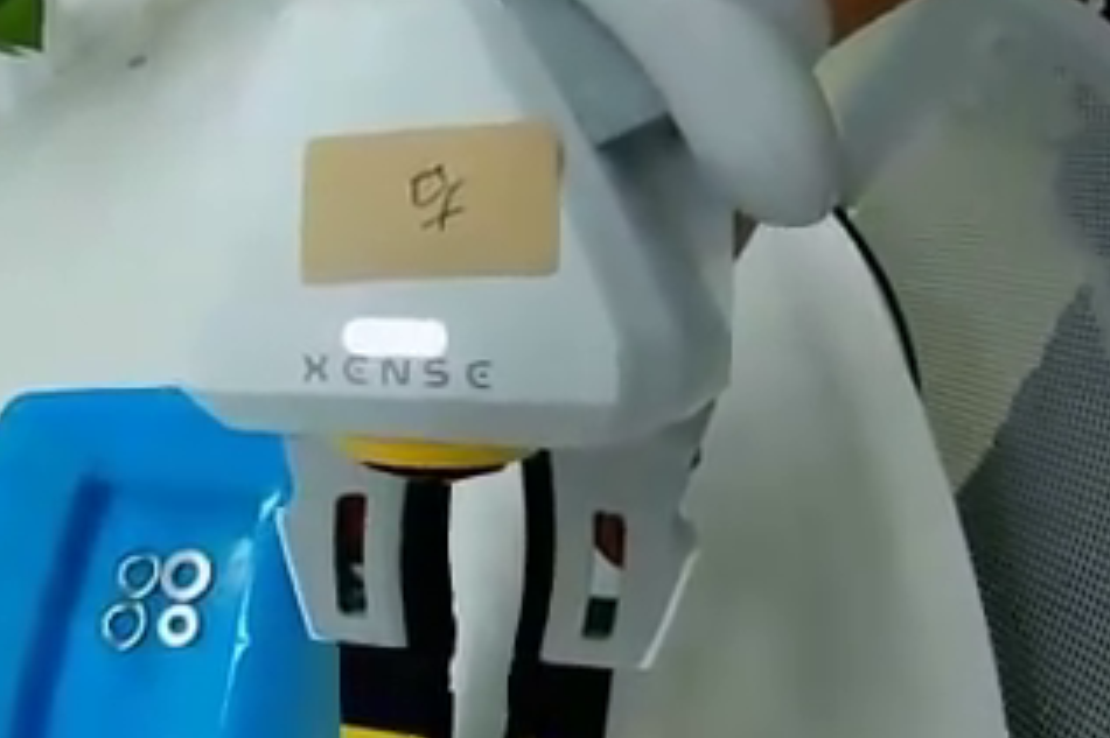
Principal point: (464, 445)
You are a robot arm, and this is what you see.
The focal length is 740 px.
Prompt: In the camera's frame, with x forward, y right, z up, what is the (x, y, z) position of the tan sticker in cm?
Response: (6.8, -0.3, 2.2)

